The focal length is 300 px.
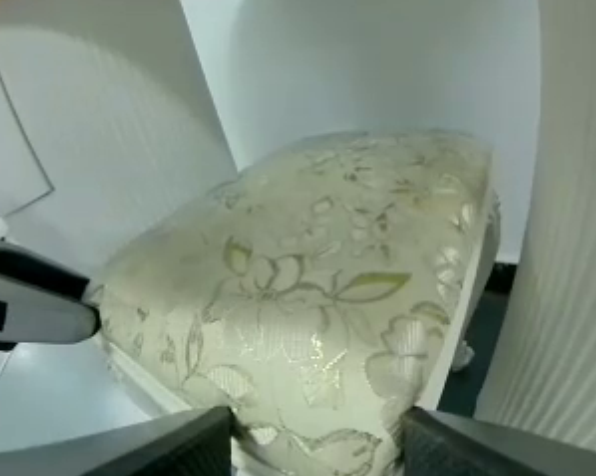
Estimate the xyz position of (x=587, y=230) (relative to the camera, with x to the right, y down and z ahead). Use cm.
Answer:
(16.0, -0.8, 12.5)

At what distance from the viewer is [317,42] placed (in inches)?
20.42

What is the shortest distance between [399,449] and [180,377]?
3.29 inches

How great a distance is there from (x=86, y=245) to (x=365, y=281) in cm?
38.4

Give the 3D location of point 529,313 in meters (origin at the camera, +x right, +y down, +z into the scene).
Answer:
(0.172, 0.054, 0.183)

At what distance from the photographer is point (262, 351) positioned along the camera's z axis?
0.10 m

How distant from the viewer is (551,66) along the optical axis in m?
0.15

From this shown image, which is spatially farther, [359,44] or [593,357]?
[359,44]

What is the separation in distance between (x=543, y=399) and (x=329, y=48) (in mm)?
602

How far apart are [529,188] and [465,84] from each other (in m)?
0.21

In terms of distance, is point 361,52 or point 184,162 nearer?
point 184,162

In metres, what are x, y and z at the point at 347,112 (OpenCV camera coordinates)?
(0.095, -0.249, 0.569)

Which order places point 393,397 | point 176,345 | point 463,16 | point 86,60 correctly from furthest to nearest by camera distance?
point 463,16 → point 86,60 → point 176,345 → point 393,397

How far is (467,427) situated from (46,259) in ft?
0.98

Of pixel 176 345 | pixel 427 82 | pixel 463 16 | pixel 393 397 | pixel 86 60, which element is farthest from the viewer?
pixel 427 82

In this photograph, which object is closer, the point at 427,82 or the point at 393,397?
the point at 393,397

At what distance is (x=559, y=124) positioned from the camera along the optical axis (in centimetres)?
14.7

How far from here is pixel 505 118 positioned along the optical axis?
40.5 centimetres

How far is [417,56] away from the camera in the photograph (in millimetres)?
436

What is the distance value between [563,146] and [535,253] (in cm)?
7.8

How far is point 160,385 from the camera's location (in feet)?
0.37

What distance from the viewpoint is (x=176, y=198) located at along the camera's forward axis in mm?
408

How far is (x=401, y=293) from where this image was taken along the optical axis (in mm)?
101
